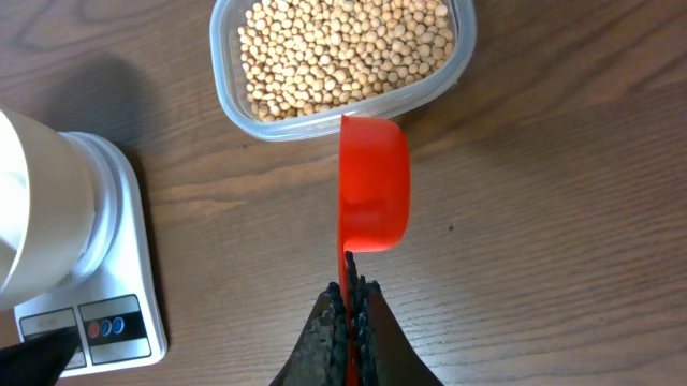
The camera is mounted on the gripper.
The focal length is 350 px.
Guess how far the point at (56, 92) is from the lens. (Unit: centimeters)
36.5 centimeters
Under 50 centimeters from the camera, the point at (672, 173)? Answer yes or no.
yes
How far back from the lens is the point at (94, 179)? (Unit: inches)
11.2 inches
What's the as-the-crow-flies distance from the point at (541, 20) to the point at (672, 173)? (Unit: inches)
5.1 inches
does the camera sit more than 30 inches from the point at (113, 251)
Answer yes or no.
no
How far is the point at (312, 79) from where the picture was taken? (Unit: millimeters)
230 millimeters
